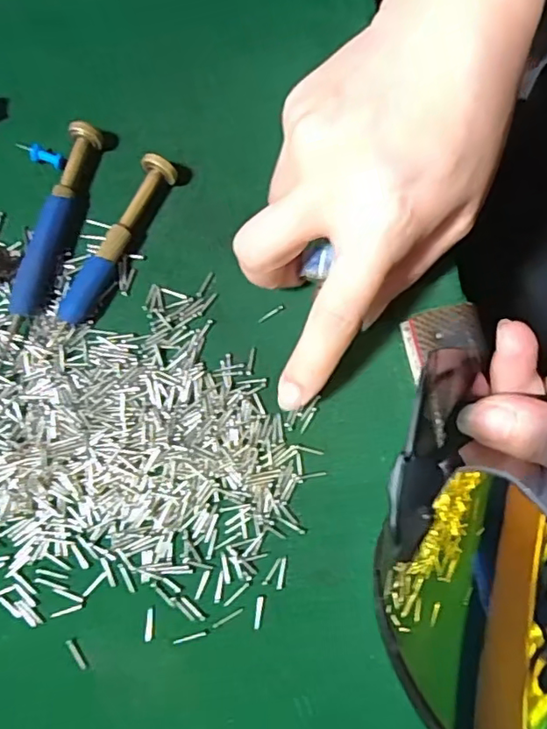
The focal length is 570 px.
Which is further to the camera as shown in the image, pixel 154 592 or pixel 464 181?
pixel 154 592

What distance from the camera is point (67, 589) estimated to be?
21.6 centimetres

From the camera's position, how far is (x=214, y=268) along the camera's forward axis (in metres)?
0.24

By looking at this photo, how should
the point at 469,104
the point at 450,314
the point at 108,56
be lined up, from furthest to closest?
the point at 108,56
the point at 450,314
the point at 469,104

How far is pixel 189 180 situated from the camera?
0.25 m

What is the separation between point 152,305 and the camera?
0.24 meters

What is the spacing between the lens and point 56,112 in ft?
0.85

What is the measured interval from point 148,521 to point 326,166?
0.15 meters

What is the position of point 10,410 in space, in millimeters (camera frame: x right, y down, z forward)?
(-105, 18, 227)

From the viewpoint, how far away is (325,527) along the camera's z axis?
0.22m

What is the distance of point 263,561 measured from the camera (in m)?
0.22

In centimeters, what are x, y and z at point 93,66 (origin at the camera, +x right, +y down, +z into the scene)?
(-8.4, -13.9, 26.5)

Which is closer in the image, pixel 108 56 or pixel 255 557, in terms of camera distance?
pixel 255 557

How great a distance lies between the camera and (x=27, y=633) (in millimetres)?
213

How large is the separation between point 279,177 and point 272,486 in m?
0.12

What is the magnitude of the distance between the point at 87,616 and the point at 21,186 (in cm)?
18.1

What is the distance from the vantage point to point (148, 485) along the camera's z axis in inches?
8.73

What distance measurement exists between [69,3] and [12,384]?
0.18 m

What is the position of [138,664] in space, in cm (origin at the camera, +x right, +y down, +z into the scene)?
(-5.0, 11.2, 21.2)

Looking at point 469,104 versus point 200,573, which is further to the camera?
point 200,573

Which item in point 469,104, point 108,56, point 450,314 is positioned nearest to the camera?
point 469,104

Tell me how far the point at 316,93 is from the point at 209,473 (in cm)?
14.4

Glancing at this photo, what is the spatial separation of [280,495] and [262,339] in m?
0.06
